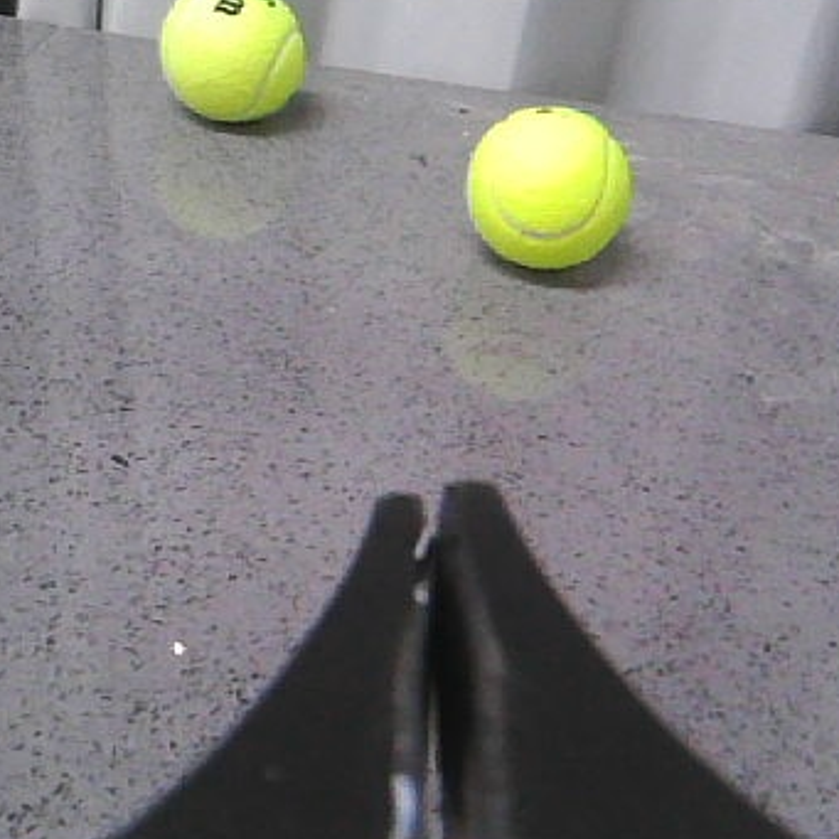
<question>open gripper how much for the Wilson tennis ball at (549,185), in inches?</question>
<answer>2.6 in</answer>
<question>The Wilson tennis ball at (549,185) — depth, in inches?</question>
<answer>18.5 in</answer>
